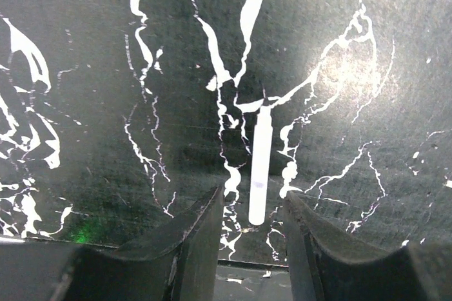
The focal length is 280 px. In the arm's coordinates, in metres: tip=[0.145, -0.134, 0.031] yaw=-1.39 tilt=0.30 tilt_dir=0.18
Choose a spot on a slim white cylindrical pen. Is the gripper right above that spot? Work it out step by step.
Slim white cylindrical pen: pixel (260, 160)
Where the gripper would land: (252, 176)
Offset right in the picture ≈ 0.005 m
Offset up in the picture ≈ 0.010 m
Picture right, in the arm's axes = (cos(yaw), sin(yaw)) = (cos(-1.39), sin(-1.39)) = (0.180, -0.984)
Picture up, in the arm's axes = (-sin(yaw), cos(yaw)) = (0.984, 0.180)
Move = offset right * picture right + offset up * picture up = 0.005 * (0.180, -0.984) + 0.010 * (0.984, 0.180) = (0.011, -0.003) m
Target = tip + move = (0.145, -0.134) + (0.011, -0.003) = (0.156, -0.137) m
Distance to move = sqrt(0.011^2 + (-0.003)^2) = 0.011 m
Lined up (within 0.02 m)? 0.011 < 0.02, so yes
